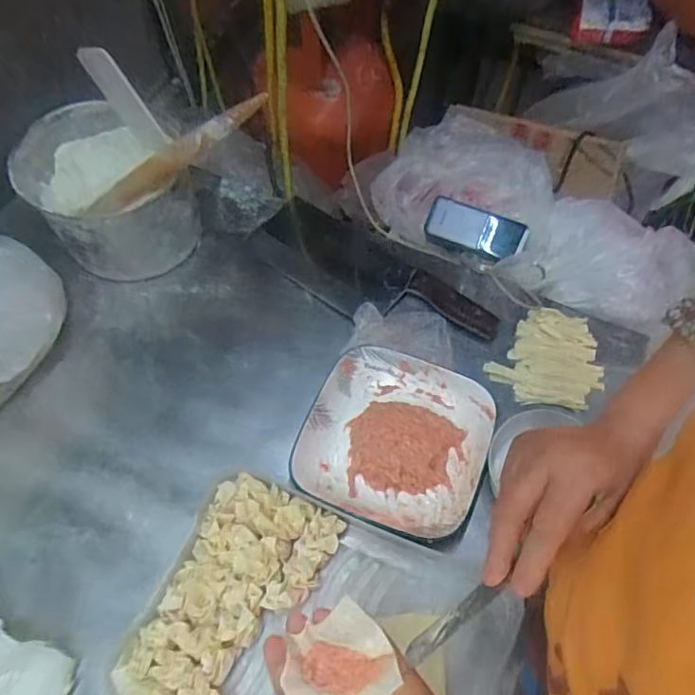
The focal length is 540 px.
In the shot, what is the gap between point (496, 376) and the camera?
1.936 feet

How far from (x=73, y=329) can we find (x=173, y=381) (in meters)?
0.12

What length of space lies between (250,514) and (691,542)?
1.242ft

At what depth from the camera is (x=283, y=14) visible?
55.3 centimetres

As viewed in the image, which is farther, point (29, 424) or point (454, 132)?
point (454, 132)

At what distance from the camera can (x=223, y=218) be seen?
720 millimetres

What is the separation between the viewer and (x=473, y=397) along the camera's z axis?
0.56m

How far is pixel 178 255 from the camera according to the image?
647 millimetres

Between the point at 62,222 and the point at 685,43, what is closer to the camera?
the point at 62,222

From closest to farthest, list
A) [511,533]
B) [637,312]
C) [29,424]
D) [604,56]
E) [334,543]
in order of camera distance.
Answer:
[511,533]
[334,543]
[29,424]
[637,312]
[604,56]

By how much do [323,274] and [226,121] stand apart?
0.19 metres

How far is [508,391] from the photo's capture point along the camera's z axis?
23.03 inches

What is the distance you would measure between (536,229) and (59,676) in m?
0.70

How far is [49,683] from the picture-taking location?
1.431ft

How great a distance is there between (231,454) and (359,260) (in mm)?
275

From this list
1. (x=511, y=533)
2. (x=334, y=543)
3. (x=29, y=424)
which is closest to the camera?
(x=511, y=533)

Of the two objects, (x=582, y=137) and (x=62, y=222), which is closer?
(x=62, y=222)

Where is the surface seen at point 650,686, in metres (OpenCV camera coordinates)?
(0.120, 0.134, 0.193)

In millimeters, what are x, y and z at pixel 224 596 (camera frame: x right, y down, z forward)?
(-105, 217, 457)

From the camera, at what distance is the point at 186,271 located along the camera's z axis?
0.68 meters

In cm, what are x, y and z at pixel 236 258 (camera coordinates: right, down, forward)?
(-13.2, -10.3, 68.7)

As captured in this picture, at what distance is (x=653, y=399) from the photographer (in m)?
0.33

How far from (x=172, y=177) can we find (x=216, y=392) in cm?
22.2
